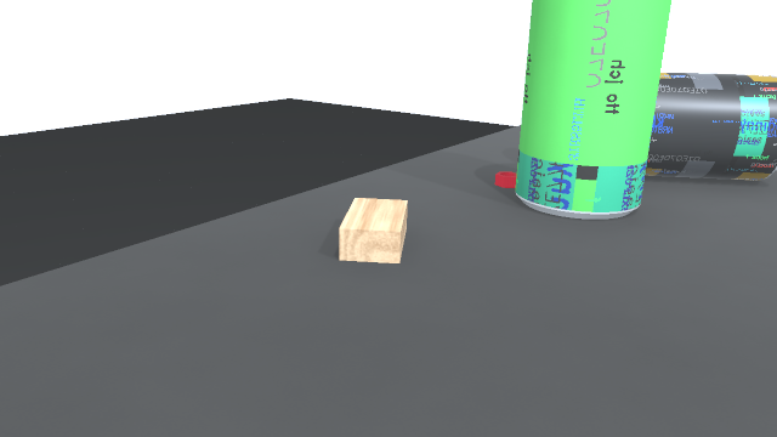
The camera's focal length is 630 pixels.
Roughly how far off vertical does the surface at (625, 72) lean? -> 0 degrees.
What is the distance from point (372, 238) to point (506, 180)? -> 145 mm.
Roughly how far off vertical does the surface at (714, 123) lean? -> 12 degrees.
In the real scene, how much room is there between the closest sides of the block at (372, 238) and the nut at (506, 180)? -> 99 mm.
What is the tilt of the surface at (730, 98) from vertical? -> 39 degrees.
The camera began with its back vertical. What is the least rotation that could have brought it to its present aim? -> 18 degrees.
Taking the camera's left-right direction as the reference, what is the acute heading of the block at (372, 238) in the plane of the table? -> 85 degrees.
